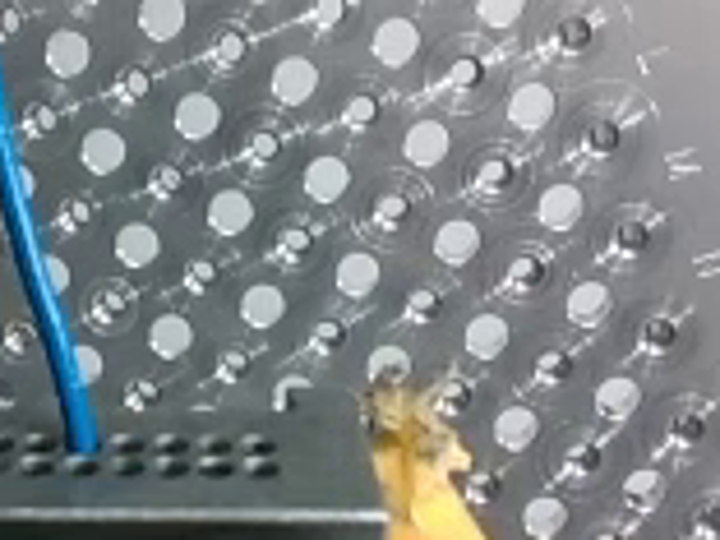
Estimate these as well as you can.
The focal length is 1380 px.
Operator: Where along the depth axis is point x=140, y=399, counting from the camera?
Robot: About 11.2 inches.
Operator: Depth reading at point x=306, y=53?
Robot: About 10.8 inches.
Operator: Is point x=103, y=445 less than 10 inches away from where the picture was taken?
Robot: Yes.
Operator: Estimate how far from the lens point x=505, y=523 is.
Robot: About 11.5 inches.
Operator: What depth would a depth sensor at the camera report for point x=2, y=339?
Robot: About 11.2 inches.
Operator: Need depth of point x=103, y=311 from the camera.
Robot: About 11.1 inches.
